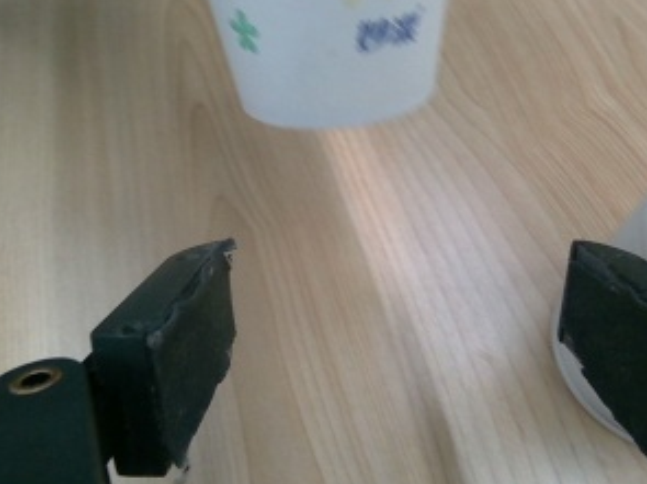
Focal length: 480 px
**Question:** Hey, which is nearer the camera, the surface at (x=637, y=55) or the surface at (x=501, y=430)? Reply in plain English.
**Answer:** Comparing how far the surface at (x=637, y=55) and the surface at (x=501, y=430) are from the camera, the nearer is the surface at (x=501, y=430).

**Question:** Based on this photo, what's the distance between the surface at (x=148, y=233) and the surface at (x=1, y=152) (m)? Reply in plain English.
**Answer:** distance from the surface at (x=148, y=233) to the surface at (x=1, y=152) is roughly 0.094 metres

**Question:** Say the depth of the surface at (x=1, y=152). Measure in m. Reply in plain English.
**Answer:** Along the camera's viewing axis, the surface at (x=1, y=152) is 0.238 metres out.

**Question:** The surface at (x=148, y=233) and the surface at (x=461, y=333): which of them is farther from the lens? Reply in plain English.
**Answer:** Of the surface at (x=148, y=233) and the surface at (x=461, y=333), the more remote from the camera is the surface at (x=148, y=233).

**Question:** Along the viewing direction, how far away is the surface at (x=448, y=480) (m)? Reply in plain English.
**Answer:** The camera sees the surface at (x=448, y=480) at a depth of 0.151 metres.

